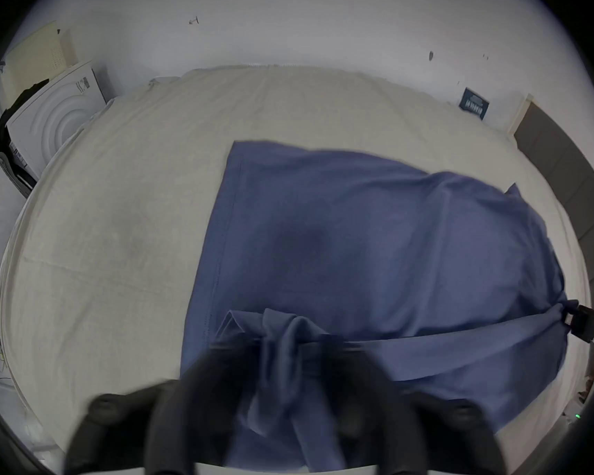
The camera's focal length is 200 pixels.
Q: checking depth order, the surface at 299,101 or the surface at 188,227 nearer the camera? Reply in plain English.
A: Pretty sure it's the surface at 188,227.
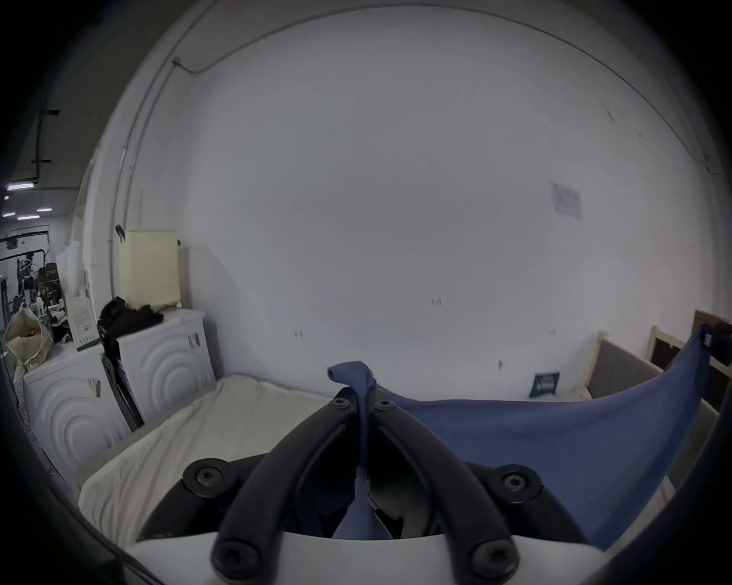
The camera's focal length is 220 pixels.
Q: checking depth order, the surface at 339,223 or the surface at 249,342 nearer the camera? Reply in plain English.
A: Pretty sure it's the surface at 339,223.
